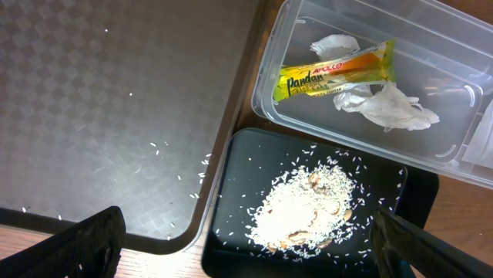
Give the straight-line distance between the white tissue near (478,154) and the tool tip.
=> 14.8 inches
